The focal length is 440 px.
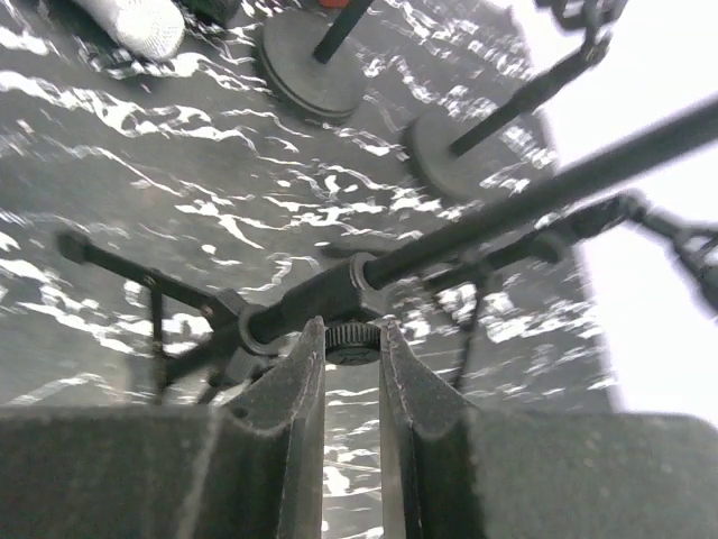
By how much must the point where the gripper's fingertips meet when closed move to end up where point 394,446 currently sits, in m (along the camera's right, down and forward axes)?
(0.008, 0.012, -0.068)

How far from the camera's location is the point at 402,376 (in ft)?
0.315

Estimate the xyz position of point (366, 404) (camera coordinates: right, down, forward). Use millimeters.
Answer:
(5, 103, 348)

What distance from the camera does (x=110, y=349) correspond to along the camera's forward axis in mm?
262

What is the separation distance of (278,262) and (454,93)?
358mm

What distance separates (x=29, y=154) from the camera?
0.270 meters

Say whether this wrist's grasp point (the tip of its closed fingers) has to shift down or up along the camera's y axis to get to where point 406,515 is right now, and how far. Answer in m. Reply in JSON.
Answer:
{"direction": "down", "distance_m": 0.017}

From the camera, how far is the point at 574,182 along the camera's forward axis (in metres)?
0.112

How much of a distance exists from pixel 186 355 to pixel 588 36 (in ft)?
1.226

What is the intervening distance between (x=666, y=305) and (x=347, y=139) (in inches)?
16.83

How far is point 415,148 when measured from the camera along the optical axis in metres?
0.459

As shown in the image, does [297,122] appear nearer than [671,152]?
No

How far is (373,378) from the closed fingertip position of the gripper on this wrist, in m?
0.220

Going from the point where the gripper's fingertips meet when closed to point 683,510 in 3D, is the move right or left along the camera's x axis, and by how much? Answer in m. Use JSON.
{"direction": "right", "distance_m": 0.023}

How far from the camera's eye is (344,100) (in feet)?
1.371

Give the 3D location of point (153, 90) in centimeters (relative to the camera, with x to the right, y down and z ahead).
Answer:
(-15.6, -13.8, 32.9)

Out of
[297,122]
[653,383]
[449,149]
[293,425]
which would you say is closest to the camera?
[293,425]

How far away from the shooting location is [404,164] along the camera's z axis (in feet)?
1.514

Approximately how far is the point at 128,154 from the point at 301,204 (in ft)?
0.438

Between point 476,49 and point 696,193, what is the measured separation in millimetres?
341

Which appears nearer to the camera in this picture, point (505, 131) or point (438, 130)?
point (438, 130)

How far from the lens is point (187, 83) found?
347mm

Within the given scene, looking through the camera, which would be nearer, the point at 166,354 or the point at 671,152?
the point at 671,152

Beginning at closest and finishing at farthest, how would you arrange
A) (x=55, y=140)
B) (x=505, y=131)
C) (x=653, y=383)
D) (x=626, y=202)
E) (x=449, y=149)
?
(x=626, y=202), (x=55, y=140), (x=449, y=149), (x=653, y=383), (x=505, y=131)

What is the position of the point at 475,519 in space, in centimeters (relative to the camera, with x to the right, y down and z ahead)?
(1.1, 2.2, 4.0)

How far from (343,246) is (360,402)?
13.1 centimetres

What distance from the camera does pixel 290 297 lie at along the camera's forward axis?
0.169m
